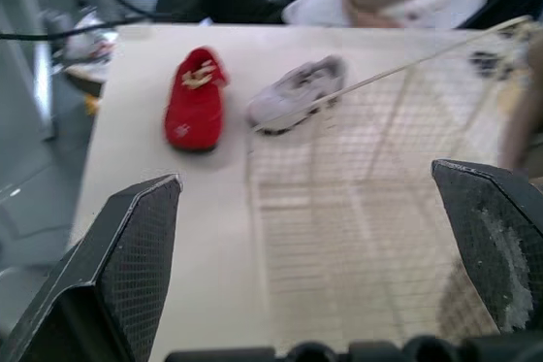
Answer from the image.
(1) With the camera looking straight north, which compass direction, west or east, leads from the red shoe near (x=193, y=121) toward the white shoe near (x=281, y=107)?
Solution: east
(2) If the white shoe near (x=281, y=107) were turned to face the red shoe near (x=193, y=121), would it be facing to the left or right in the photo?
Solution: left
